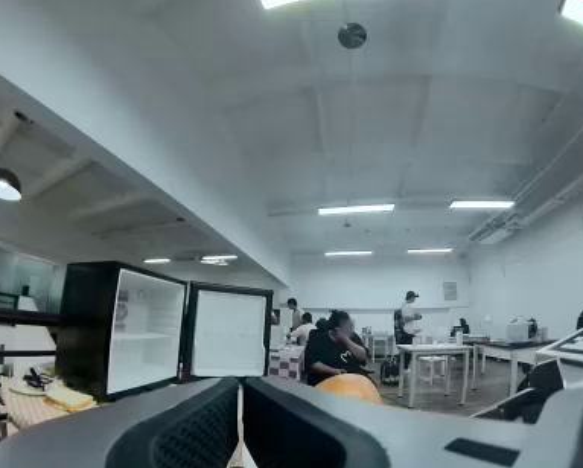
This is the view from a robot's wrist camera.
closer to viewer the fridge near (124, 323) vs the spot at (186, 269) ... fridge near (124, 323)
